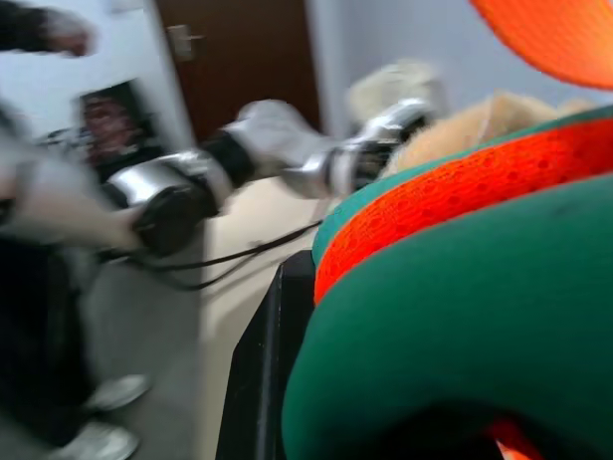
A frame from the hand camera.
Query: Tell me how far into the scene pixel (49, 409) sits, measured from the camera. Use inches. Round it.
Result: Approx. 36 inches.
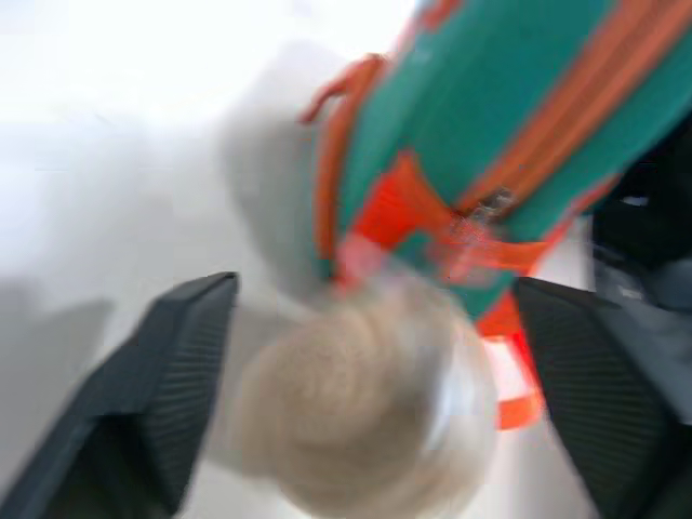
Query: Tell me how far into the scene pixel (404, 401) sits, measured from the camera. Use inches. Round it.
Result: Approx. 4 inches.
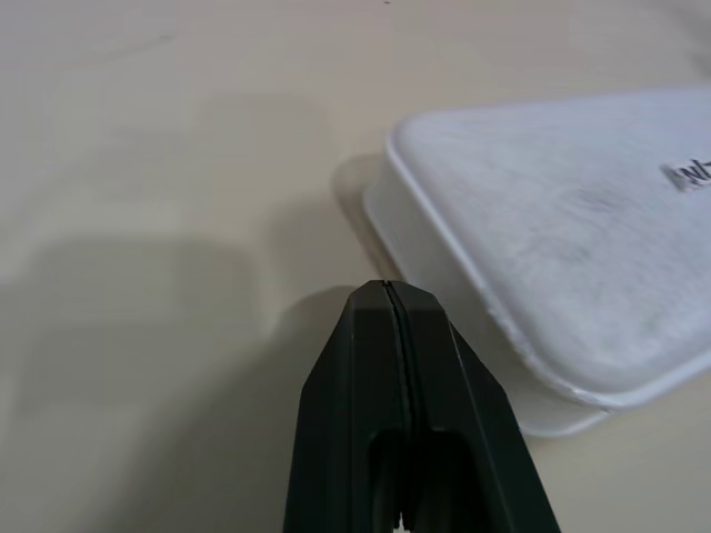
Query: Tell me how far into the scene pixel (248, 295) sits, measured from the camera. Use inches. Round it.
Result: Approx. 4 inches.
